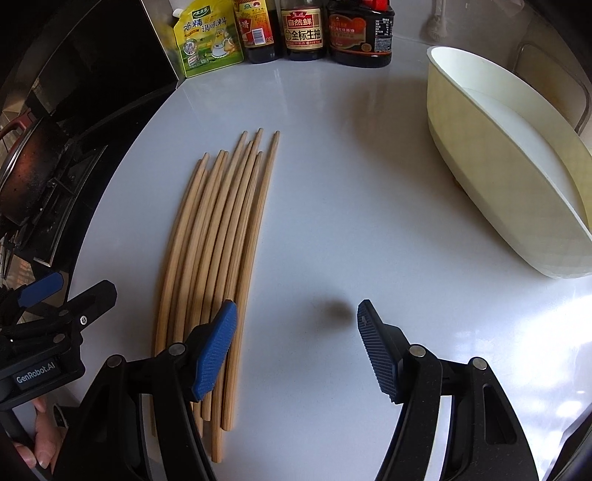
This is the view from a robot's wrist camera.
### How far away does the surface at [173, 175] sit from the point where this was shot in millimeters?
Around 194 millimeters.

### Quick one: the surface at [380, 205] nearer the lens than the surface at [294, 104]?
Yes.

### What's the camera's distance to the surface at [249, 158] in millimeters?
Around 182 millimeters.

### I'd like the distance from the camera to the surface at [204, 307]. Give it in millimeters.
Around 136 millimeters.

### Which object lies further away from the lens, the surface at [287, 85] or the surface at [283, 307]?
The surface at [287, 85].

